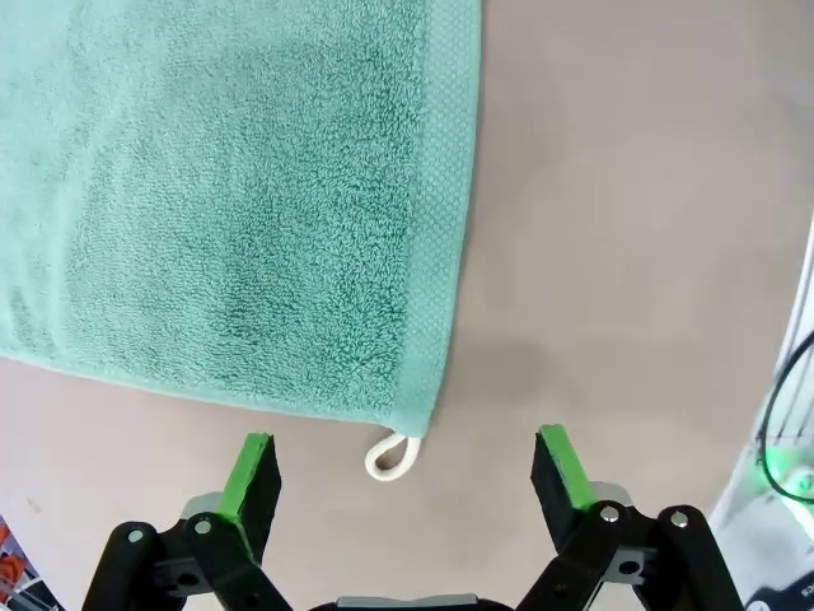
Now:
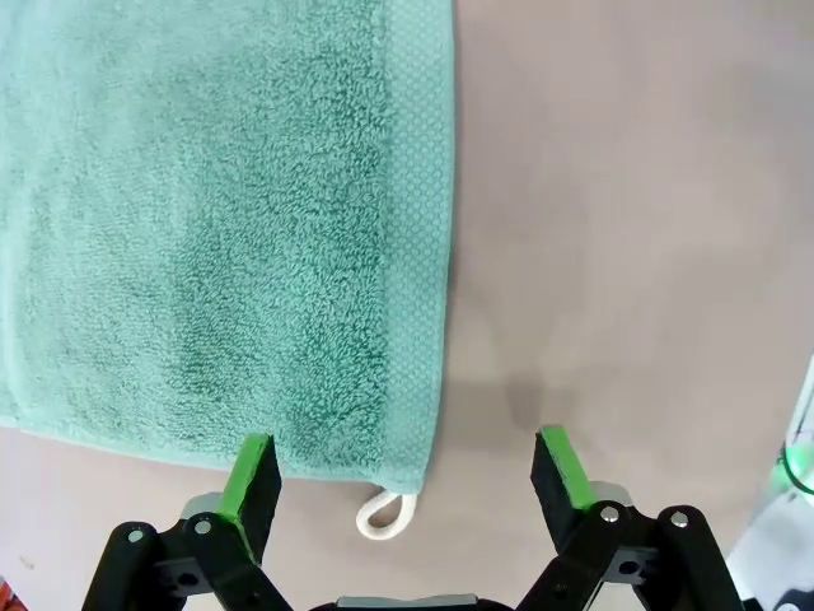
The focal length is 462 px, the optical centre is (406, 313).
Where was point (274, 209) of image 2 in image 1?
[321, 182]
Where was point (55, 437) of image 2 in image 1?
[90, 376]
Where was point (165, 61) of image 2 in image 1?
[234, 49]
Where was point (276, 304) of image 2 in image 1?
[316, 262]
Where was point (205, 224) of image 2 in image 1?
[261, 190]
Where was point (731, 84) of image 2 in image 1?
[715, 105]
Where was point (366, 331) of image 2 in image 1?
[391, 290]
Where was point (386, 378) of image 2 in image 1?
[403, 332]
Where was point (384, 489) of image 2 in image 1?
[393, 431]
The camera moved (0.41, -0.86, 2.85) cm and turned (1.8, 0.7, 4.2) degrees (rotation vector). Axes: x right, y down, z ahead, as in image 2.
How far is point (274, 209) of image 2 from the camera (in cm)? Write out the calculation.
In image 1: (321, 182)
Lens distortion: small
Corrected for the turn = (321, 182) rotated by (-1.8, -0.7, -4.2) degrees = (307, 204)
Shift in x = 307 - 274 = 33 px
Pixels from centre = 307 - 406 = -99 px
Depth = (focal length · move right - pixels from centre · move ahead) / shift = (462 · 0.41 - (-99) · 2.85) / 33 = (189.42 - (-282.15)) / 33 = 471.57 / 33 = 14.3 cm
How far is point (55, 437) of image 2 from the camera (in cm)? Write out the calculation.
In image 1: (90, 376)
Lens distortion: too large to triangulate
Depth by eye ≈ 17.9 cm
